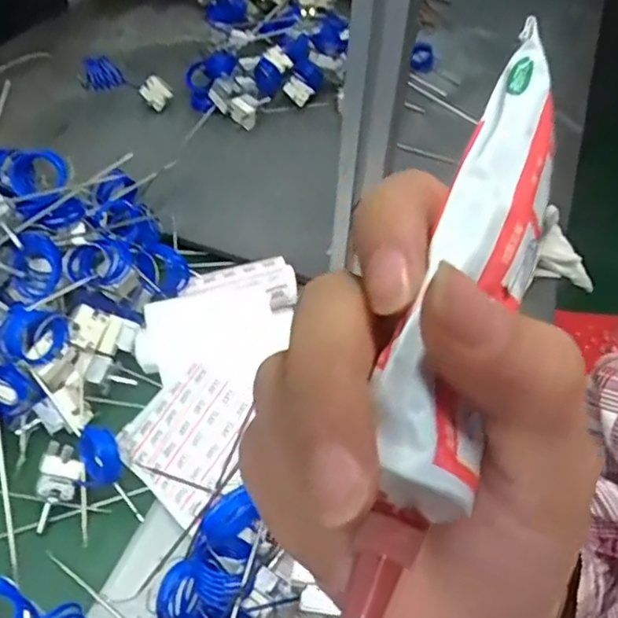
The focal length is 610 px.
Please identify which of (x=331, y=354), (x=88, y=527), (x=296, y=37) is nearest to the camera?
(x=331, y=354)

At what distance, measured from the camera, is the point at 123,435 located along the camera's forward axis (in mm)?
520

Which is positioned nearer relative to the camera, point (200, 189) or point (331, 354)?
point (331, 354)

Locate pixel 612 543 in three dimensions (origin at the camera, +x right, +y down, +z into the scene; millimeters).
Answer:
(119, 92, 239)

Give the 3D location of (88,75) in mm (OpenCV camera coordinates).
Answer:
(-289, -306, 800)

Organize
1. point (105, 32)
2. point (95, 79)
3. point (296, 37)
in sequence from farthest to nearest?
point (105, 32), point (296, 37), point (95, 79)

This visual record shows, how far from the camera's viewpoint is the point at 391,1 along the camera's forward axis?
403mm

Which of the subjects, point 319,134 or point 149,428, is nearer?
point 149,428

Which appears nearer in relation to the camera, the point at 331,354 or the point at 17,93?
the point at 331,354

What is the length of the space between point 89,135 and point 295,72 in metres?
0.291

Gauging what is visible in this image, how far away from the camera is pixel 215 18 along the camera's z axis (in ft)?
3.130

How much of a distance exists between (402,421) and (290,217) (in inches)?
28.10

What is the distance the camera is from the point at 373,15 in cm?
41.5

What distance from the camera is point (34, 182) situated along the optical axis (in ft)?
1.873

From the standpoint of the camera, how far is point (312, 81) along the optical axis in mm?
844

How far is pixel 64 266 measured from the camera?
55.1cm

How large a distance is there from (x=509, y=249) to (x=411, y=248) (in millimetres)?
21

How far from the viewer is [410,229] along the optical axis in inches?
4.68

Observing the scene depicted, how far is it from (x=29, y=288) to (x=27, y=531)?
0.202 meters

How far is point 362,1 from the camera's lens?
417 millimetres

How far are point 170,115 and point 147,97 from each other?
37mm

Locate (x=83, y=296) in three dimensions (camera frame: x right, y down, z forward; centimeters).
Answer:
(-21.2, -1.2, 57.6)

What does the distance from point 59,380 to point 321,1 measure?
31.66 inches
